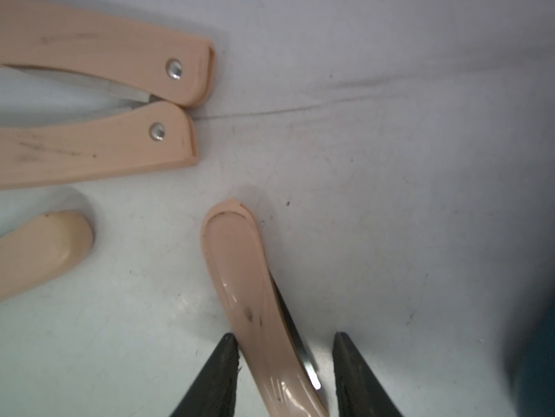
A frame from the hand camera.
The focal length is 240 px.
Along the camera's viewing axis, pixel column 192, row 60 is 74mm out.
The depth at pixel column 164, row 72 is 75mm.
Seen from the camera, pixel column 191, row 58 lies at a depth of 74mm.
The range from the camera to pixel column 544, row 397 is 79mm.
